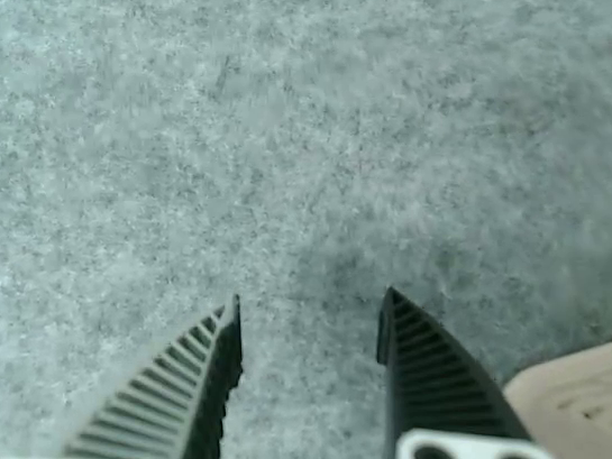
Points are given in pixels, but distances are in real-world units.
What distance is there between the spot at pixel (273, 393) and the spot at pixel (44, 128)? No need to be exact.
11 centimetres.
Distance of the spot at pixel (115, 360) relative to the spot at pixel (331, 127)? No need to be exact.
10 centimetres.
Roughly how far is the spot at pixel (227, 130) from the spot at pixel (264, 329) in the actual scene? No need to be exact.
7 centimetres.
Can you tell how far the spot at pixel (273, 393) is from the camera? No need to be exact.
17 centimetres.
